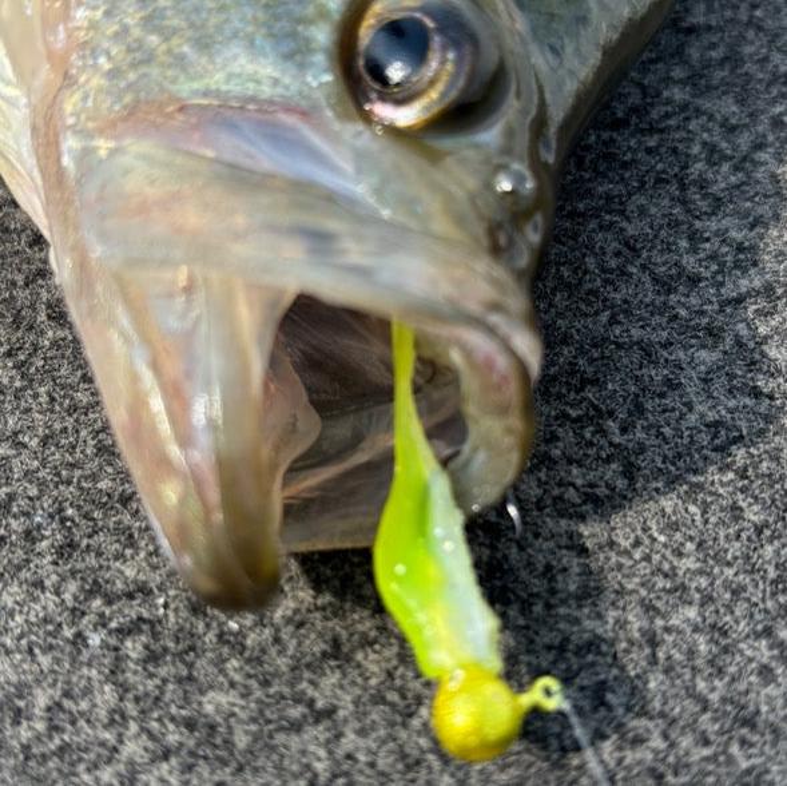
* **depth reading for the chartreuse soft plastic lure located at (x=442, y=591) (cm):** 16.1
